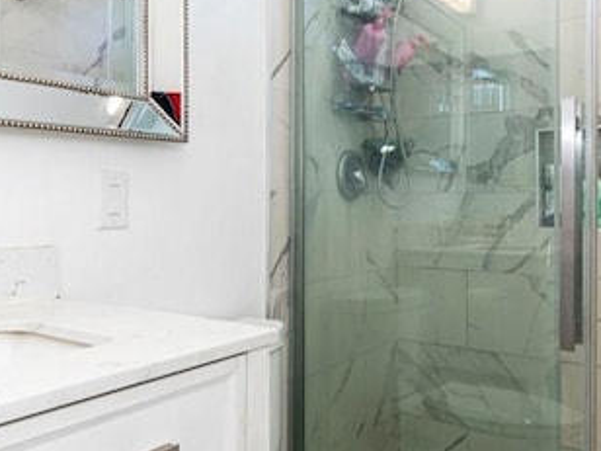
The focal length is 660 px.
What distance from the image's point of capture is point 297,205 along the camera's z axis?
2112 mm

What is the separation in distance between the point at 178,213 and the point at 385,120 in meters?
0.78

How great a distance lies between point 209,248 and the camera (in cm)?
174

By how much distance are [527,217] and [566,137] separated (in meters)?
0.23

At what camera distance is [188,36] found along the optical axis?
163 centimetres

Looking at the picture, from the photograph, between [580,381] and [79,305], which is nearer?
[79,305]

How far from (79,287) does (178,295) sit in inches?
13.1

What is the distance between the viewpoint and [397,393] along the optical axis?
2.14 metres

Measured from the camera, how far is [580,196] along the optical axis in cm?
161

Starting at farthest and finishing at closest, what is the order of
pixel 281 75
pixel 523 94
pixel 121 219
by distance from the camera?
pixel 281 75 > pixel 523 94 > pixel 121 219

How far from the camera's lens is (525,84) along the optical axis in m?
1.71

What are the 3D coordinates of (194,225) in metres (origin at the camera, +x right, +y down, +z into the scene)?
(-0.27, 0.00, 1.68)

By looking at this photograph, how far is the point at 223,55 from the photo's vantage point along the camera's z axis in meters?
1.78

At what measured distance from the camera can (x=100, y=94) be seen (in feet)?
4.46

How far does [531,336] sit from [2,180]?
1.33 m

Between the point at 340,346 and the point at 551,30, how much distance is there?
45.0 inches

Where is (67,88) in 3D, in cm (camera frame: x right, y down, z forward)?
(-47, -27, 129)

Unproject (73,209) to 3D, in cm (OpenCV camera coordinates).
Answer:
(-47, -3, 132)

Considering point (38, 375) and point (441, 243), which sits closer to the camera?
point (38, 375)

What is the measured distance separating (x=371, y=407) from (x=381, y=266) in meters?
0.47

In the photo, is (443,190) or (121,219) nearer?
(121,219)

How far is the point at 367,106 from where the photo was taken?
2.09 m

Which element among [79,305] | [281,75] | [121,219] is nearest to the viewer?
[79,305]
